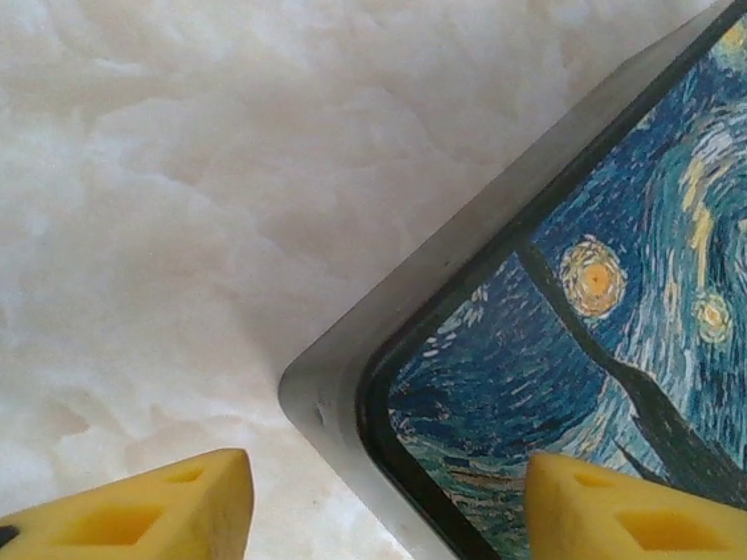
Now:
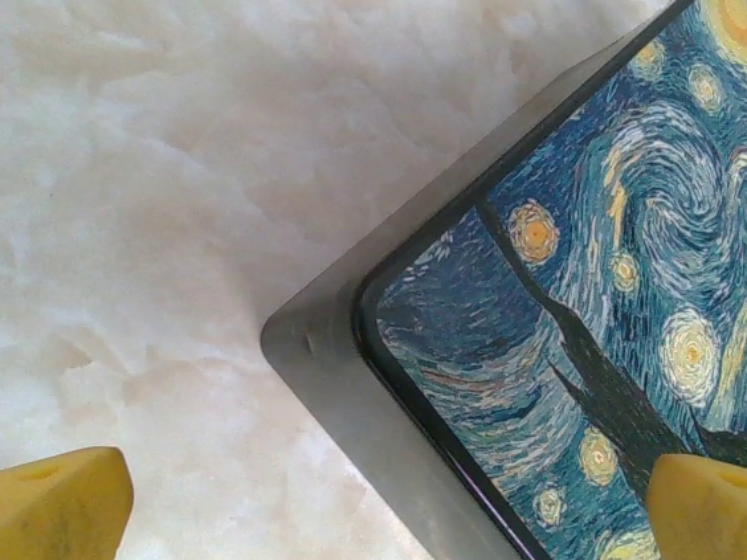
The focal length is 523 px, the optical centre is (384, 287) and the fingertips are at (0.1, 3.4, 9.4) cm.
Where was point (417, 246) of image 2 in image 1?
[441, 310]
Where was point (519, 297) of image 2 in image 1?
[577, 363]
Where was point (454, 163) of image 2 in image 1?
[498, 177]
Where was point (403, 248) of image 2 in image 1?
[421, 314]
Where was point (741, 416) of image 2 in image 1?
out of view
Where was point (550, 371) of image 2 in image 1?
[619, 455]
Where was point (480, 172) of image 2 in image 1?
[522, 206]
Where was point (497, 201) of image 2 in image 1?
[544, 242]
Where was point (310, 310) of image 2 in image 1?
[321, 376]
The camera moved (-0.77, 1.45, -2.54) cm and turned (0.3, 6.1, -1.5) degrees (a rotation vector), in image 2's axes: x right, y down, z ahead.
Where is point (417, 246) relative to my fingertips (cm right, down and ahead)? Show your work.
In image 1: (441, 310)
Lens distortion: small
With the camera's turn undone = (441, 310) rotated by (-0.3, -6.1, 1.5) degrees = (384, 313)
Parallax in y = 313 - 246 = 67 px
Pixels from centre = 313 - 287 = 26 px
Depth = (focal length * move down - pixels from centre * move ahead) / parallax = (523 * 1.45 - 26 * (-2.54)) / 67 = (758.35 - (-66.04)) / 67 = 824.39 / 67 = 12.3 cm
Right of the camera = (x - centre x) * depth / focal length = (417 - 384) * 12.3 / 523 = 0.8 cm
Down from the camera = (y - centre y) * depth / focal length = (246 - 287) * 12.3 / 523 = -1.0 cm
Offset = (right, down, depth) - fingertips = (0.8, -1.0, 12.3) - (0.1, 3.4, 9.4) = (0.7, -4.4, 2.9) cm
Between the fingers? no
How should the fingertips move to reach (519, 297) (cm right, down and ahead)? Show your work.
In image 1: (577, 363)
Lens distortion: small
With the camera's turn undone = (577, 363) rotated by (-0.3, -6.1, 1.5) degrees = (514, 367)
Parallax in y = 367 - 297 = 70 px
Pixels from centre = 367 - 287 = 80 px
Depth = (focal length * move down - pixels from centre * move ahead) / parallax = (523 * 1.45 - 80 * (-2.54)) / 70 = (758.35 - (-203.2)) / 70 = 961.55 / 70 = 13.7 cm
Right of the camera = (x - centre x) * depth / focal length = (519 - 384) * 13.7 / 523 = 3.5 cm
Down from the camera = (y - centre y) * depth / focal length = (297 - 287) * 13.7 / 523 = 0.3 cm
Offset = (right, down, depth) - fingertips = (3.5, 0.3, 13.7) - (0.1, 3.4, 9.4) = (3.4, -3.1, 4.3) cm
Between the fingers? no
